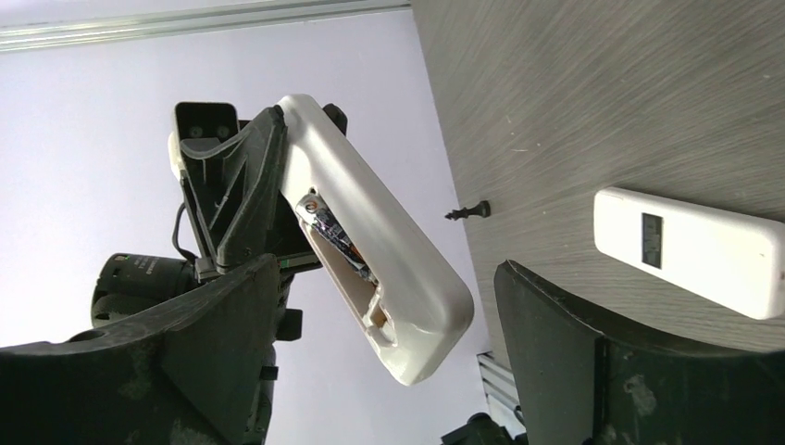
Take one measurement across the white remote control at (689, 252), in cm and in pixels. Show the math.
Actual size ≈ 5.4 cm
Endpoints: (682, 288), (699, 206)
Size in pixels = √((699 − 682)² + (288 − 206)²) = 84 px
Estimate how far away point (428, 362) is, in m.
0.128
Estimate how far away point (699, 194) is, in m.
0.248
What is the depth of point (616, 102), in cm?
30.0
